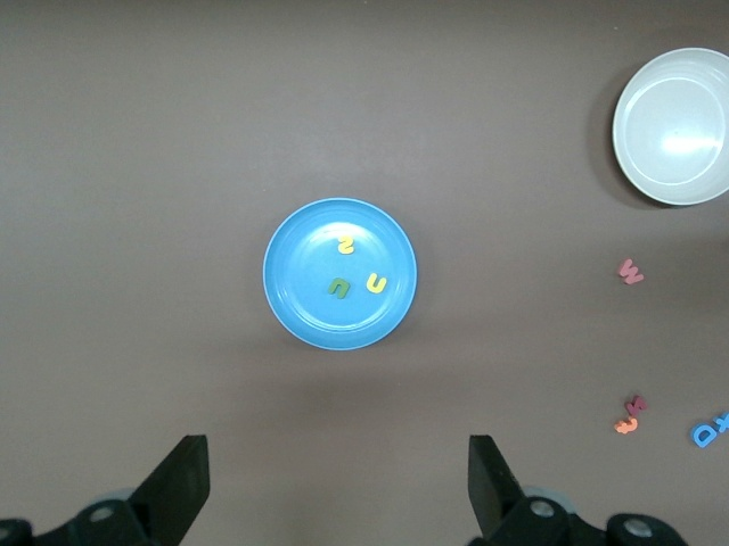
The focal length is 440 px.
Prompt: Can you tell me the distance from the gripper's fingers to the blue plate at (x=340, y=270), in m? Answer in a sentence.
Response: The separation between the fingertips and the blue plate at (x=340, y=270) measures 0.430 meters.

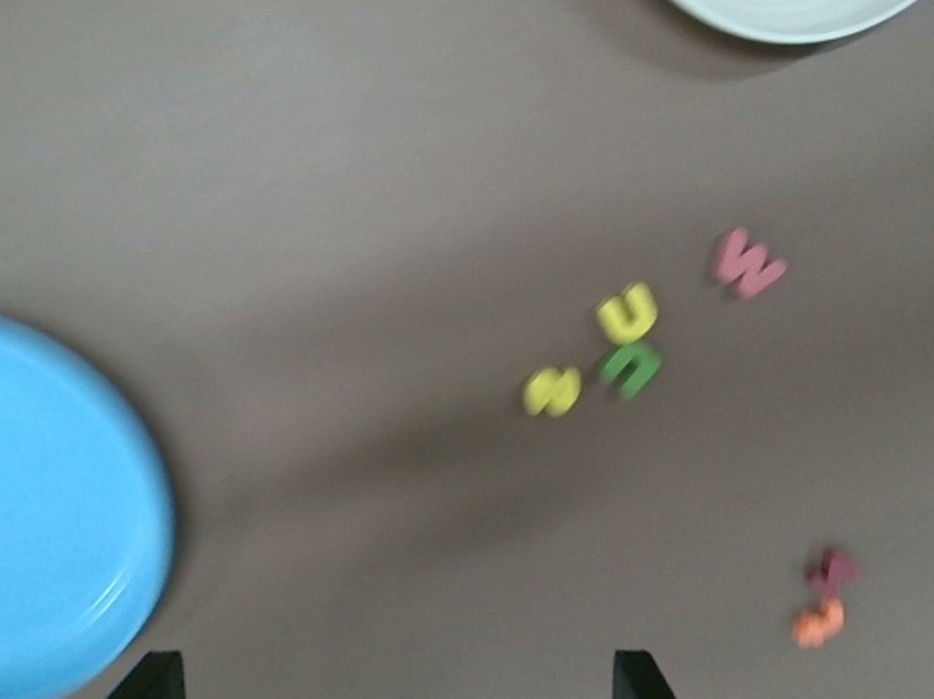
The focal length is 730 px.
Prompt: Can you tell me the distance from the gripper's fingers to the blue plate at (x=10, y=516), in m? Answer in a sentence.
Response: The separation between the fingertips and the blue plate at (x=10, y=516) measures 0.273 meters.

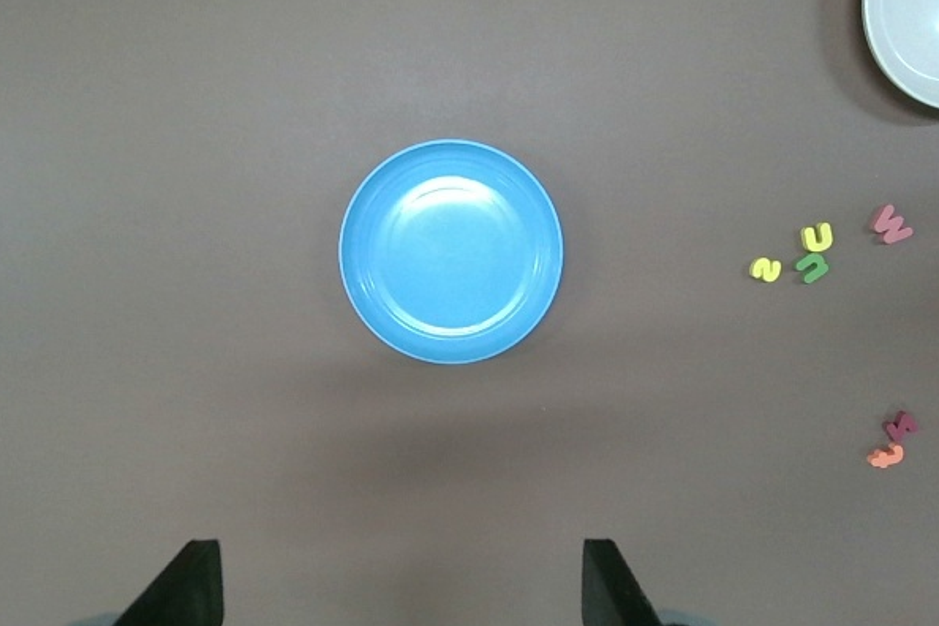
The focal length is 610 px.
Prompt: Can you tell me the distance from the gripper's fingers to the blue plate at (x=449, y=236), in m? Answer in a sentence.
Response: The separation between the fingertips and the blue plate at (x=449, y=236) measures 0.417 meters.

